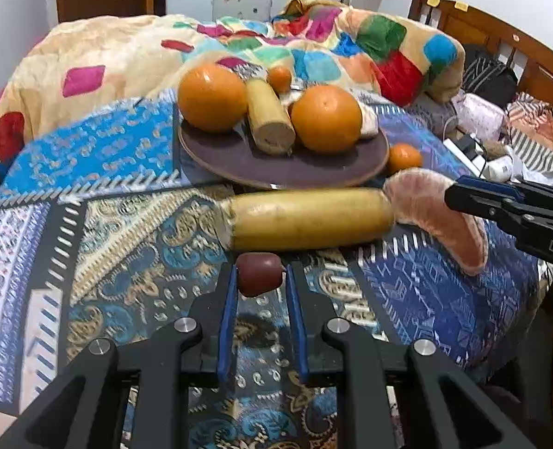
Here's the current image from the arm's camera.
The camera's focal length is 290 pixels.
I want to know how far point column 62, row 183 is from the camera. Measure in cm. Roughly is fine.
20 cm.

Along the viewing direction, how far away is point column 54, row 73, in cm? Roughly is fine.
40 cm.

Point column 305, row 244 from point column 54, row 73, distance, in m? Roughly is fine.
0.63 m.

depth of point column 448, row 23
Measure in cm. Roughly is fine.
103 cm.

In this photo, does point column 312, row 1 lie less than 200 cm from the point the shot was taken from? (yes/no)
Yes.

